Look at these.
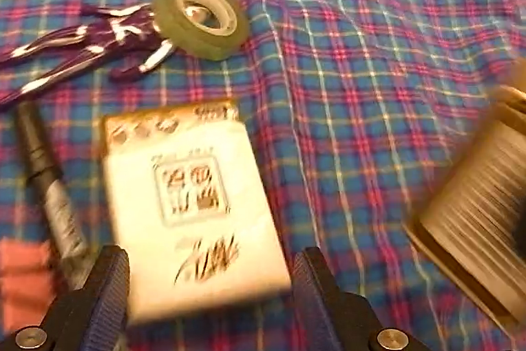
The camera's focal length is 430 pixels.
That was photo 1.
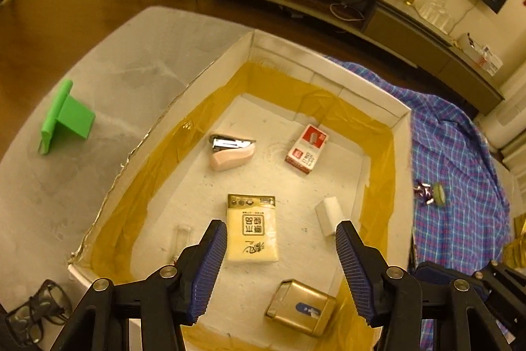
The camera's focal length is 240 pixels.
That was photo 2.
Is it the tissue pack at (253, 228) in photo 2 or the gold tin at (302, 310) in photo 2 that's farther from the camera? The tissue pack.
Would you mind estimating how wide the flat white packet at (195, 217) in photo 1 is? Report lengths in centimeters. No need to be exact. 5 centimetres.
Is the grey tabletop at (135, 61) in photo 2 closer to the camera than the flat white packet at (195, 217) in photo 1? No.
